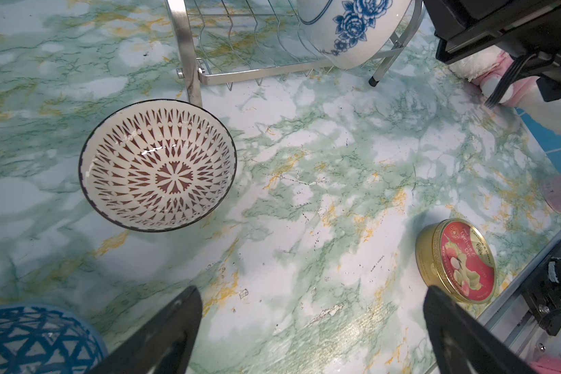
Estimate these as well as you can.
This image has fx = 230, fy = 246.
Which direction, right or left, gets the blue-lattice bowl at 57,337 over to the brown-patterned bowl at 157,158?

right

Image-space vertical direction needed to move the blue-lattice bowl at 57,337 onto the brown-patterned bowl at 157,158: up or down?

up

